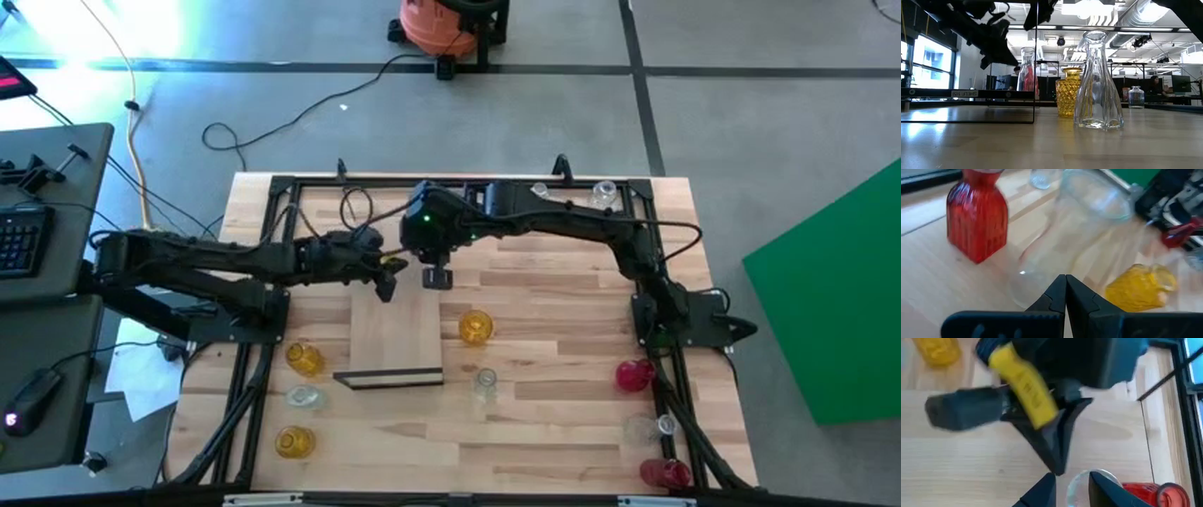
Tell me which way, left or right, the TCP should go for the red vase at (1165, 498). Right.
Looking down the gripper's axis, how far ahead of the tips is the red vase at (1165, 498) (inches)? Approximately 3.4 in.
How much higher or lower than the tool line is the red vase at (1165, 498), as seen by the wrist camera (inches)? Down 2.7 in.
